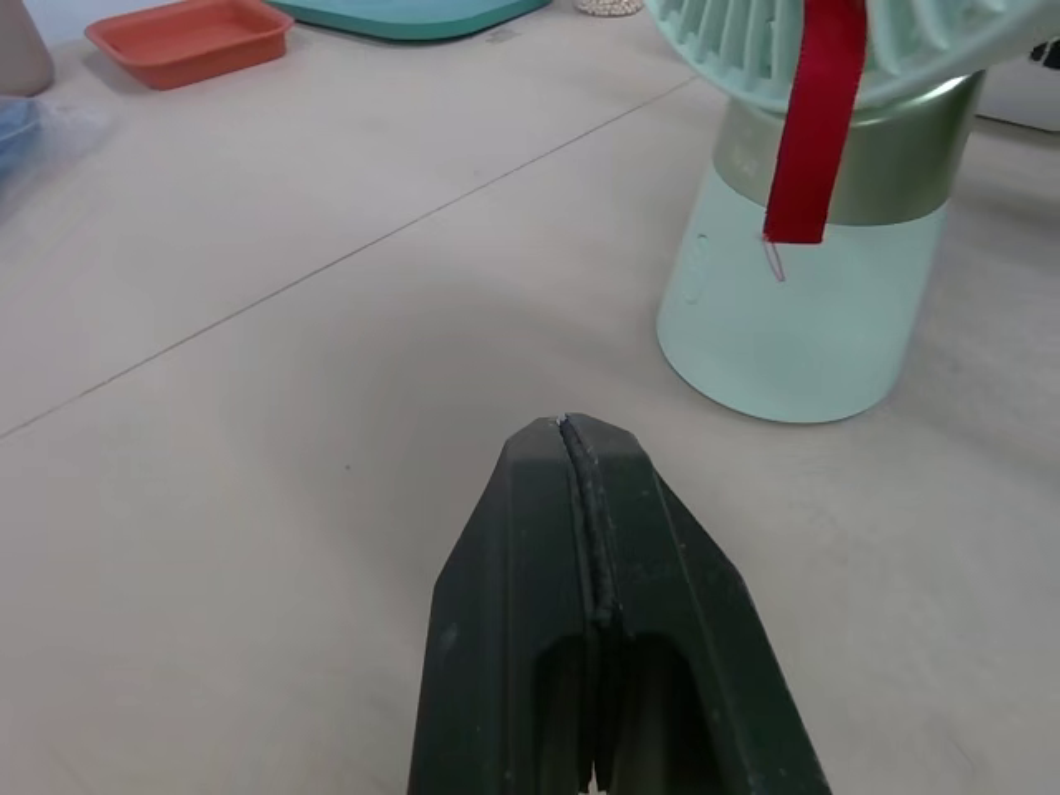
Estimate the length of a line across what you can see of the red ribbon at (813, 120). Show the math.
Physical size ≈ 1.1 cm
Endpoints: (787, 116), (847, 127)
Size in pixels = sqrt((847 - 787)^2 + (127 - 116)^2) = 61 px
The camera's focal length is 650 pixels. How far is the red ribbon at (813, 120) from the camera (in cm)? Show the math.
Depth = focal length * physical size / size in pixels = 650 * 1.1 / 61 = 11.7 cm
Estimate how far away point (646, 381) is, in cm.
20.8
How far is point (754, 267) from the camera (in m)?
0.173
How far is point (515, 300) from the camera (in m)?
0.238
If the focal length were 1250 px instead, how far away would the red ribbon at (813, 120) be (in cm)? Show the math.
Depth = focal length * physical size / size in pixels = 1250 * 1.1 / 61 = 22.5 cm
